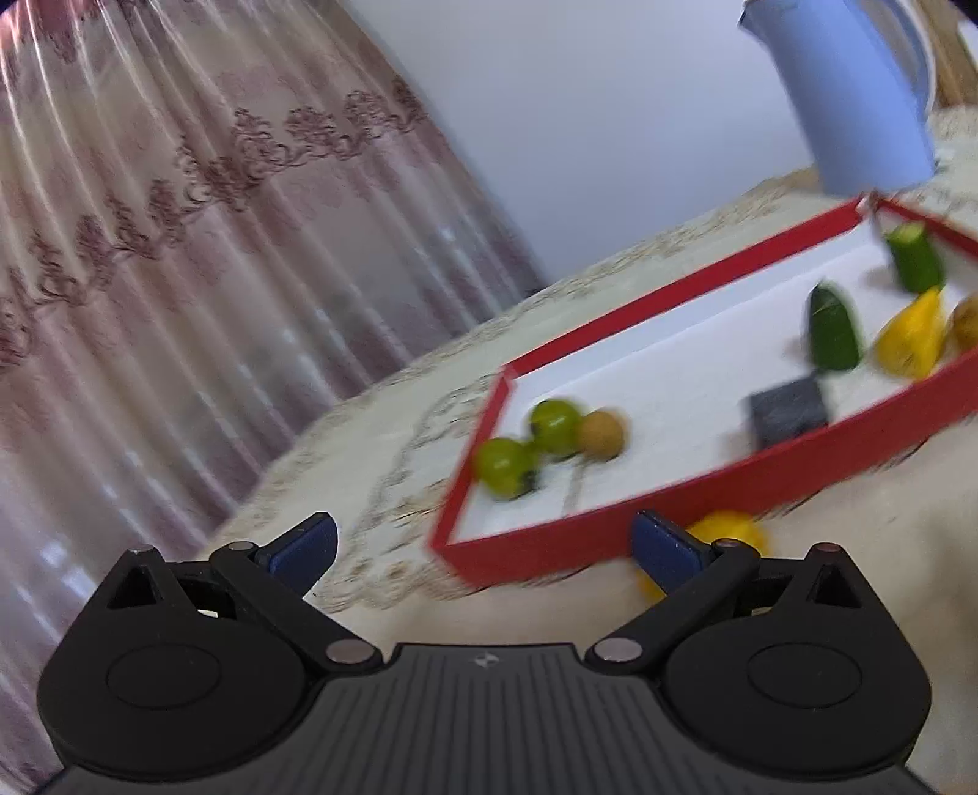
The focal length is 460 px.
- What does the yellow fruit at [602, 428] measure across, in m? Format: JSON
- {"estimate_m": 0.025}
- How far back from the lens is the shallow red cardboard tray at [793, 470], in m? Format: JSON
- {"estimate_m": 0.130}
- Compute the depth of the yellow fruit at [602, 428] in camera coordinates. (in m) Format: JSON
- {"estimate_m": 0.225}
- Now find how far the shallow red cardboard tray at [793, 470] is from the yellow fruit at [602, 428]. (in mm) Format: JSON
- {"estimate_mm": 106}
